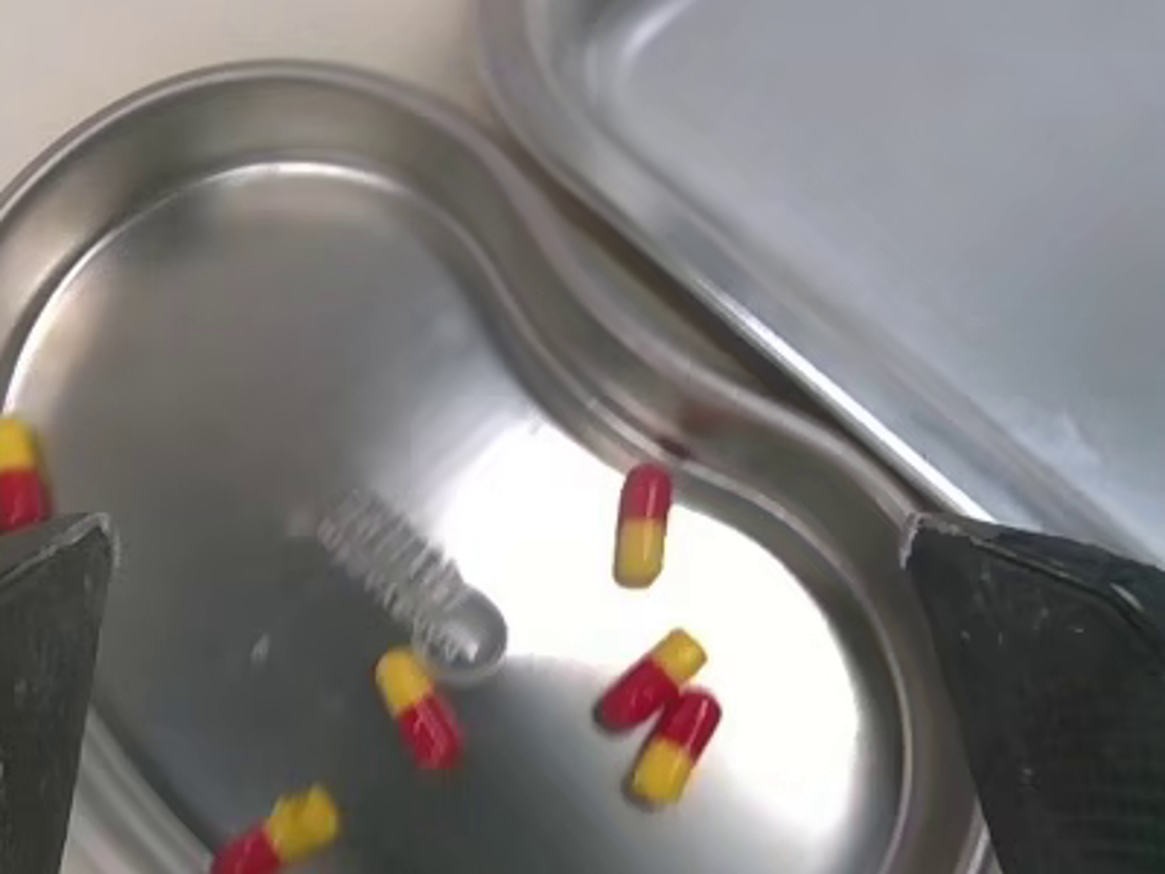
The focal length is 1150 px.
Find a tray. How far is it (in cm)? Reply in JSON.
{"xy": [298, 333], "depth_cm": 20.8}
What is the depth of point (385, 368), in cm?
20.6
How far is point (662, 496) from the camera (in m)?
0.190
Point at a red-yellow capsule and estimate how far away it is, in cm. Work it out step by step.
Pixel: (691, 721)
Edge pixels: (646, 803), (704, 692)
Apparent size = sqrt((704 - 646)^2 + (803 - 692)^2) = 125 px
Real size: about 1.9 cm
Depth = focal length * real size / apparent size = 1150 * 1.9 / 125 = 17.5 cm
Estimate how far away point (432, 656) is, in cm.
18.6
